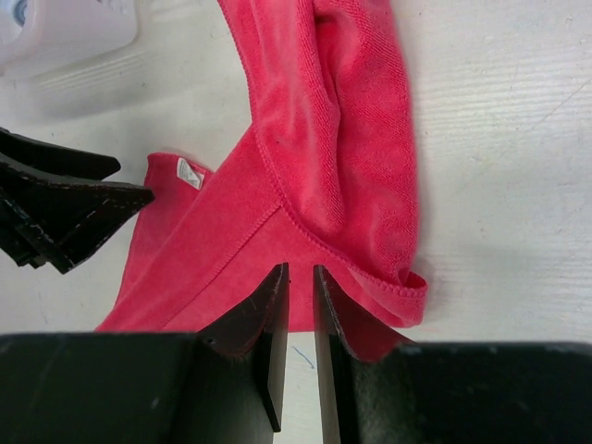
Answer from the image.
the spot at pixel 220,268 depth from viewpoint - 308mm
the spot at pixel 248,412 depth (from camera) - 60mm
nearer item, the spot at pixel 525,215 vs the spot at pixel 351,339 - The spot at pixel 351,339
